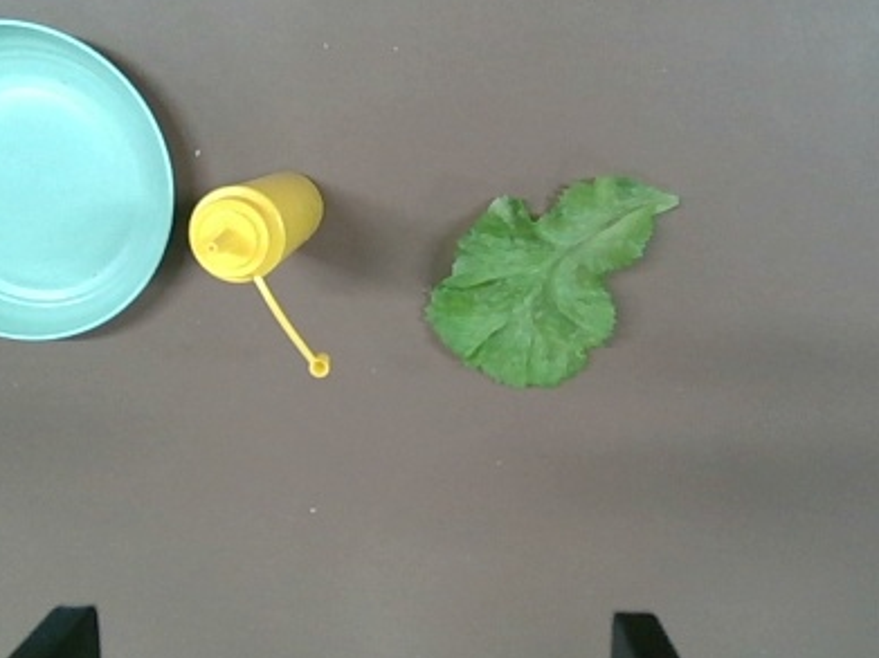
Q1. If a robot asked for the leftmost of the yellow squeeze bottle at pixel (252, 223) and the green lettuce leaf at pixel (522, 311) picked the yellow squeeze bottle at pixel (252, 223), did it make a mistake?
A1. no

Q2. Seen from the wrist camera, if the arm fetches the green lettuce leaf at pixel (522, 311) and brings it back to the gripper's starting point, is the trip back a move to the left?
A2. yes

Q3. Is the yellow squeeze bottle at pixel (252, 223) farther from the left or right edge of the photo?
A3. right

